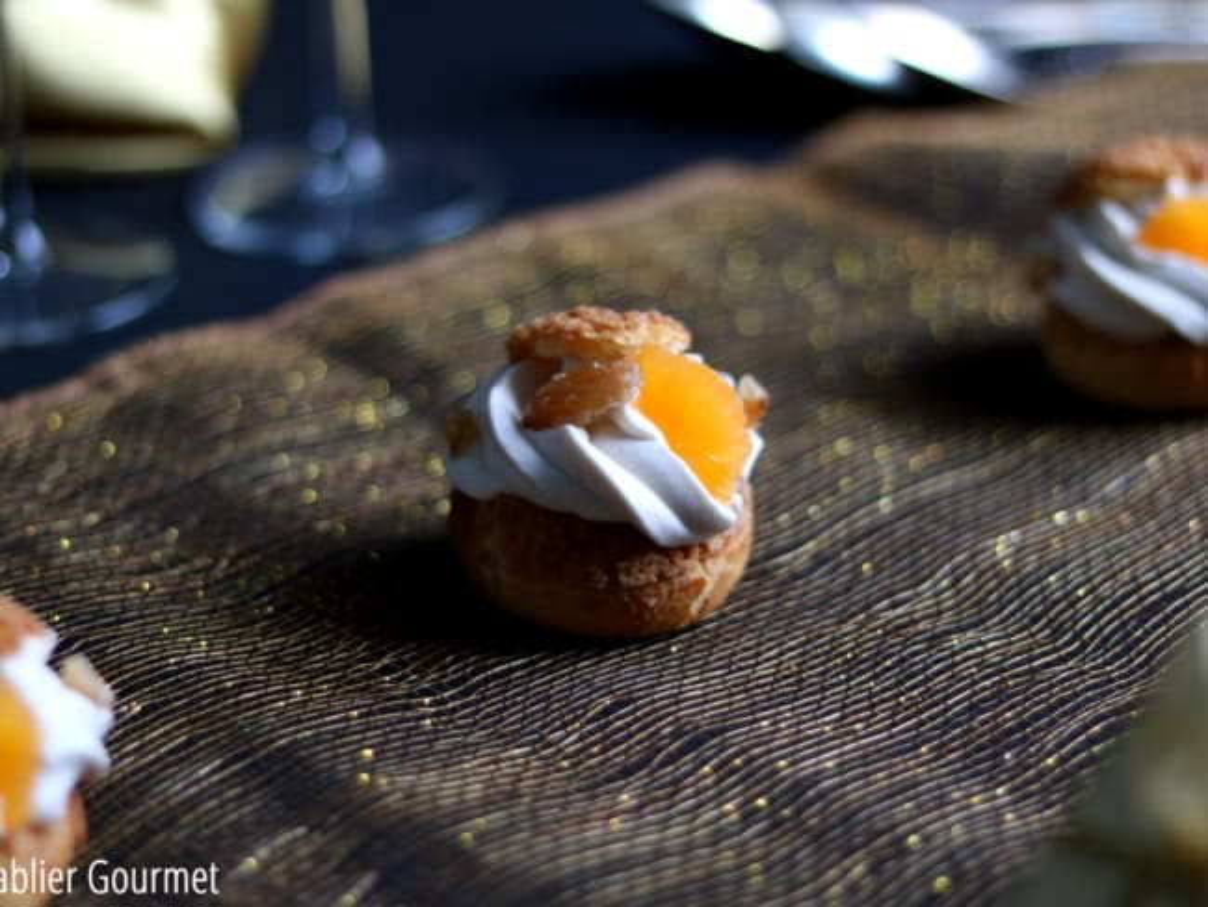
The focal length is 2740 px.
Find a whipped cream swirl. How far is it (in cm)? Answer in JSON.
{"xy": [586, 465], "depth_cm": 43.3}
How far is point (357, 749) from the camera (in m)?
0.419
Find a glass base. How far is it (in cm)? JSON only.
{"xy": [342, 197], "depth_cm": 62.6}
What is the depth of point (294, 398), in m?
0.516
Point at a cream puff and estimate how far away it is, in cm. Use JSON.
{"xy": [604, 474], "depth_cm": 43.2}
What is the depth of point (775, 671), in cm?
44.1
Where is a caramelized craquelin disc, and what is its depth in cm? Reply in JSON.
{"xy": [595, 335], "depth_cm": 44.3}
